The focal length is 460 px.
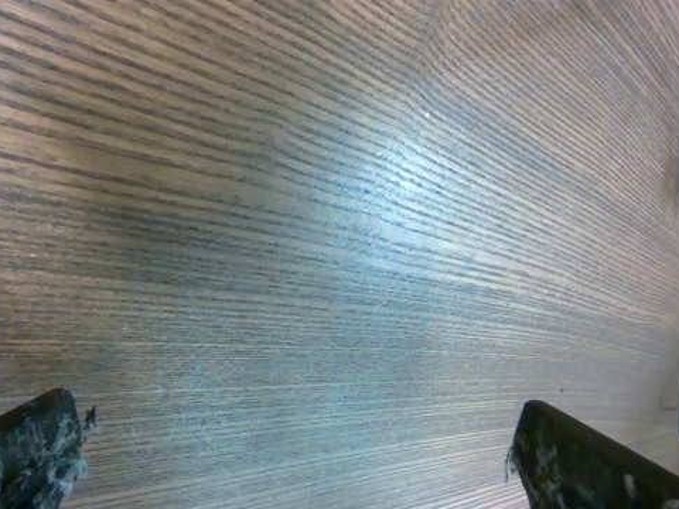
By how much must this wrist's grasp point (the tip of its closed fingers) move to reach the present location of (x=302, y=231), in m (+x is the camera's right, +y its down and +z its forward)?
(-0.002, -0.041, 0.035)

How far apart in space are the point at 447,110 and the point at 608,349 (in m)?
0.255

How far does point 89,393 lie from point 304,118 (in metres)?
0.088

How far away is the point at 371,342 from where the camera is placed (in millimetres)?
168

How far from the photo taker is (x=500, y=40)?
0.148 meters

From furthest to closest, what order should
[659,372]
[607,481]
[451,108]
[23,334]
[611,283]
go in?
1. [659,372]
2. [611,283]
3. [451,108]
4. [23,334]
5. [607,481]

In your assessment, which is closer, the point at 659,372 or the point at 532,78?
the point at 532,78

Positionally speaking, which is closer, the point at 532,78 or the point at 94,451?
the point at 94,451

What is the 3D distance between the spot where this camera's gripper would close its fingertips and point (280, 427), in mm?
68

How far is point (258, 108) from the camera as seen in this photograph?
0.354 feet

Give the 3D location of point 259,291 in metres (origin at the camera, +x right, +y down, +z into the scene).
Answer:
(-0.023, 0.011, 0.129)

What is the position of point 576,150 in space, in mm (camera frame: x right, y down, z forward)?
(99, -44, 199)

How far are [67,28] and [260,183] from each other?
0.052 metres

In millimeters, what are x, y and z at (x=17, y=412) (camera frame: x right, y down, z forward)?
(-55, 27, 74)

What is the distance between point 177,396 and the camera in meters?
0.125

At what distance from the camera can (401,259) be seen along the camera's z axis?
0.524ft

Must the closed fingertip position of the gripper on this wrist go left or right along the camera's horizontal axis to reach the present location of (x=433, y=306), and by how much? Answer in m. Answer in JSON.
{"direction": "right", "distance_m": 0.045}

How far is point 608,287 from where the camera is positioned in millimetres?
280

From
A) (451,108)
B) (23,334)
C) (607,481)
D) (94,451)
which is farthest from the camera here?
(451,108)

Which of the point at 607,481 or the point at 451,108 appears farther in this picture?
the point at 451,108

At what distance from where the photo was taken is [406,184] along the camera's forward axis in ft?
0.484

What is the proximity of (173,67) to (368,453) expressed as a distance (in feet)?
0.549

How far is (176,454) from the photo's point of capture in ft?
0.437

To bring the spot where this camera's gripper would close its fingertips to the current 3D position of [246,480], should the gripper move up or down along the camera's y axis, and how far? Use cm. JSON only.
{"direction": "down", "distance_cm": 4.5}

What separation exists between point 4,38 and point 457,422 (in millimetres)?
231

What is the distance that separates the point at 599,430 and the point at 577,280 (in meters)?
0.210

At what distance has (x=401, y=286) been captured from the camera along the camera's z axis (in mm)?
165
